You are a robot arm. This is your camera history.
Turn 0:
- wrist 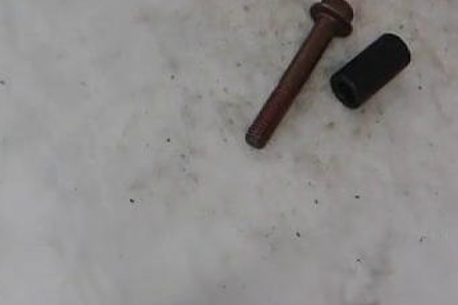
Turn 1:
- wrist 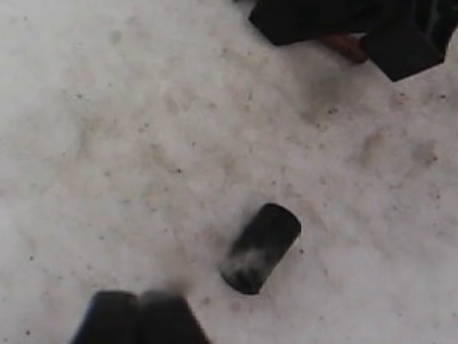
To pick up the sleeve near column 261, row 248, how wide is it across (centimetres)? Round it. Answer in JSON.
{"value_cm": 2}
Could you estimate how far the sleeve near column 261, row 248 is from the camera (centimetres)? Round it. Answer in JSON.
{"value_cm": 29}
